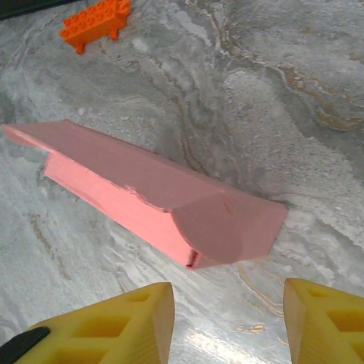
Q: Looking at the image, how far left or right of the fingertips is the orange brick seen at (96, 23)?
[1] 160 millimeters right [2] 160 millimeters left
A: 2
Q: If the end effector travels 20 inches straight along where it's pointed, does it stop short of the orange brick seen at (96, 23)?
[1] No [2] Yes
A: 1
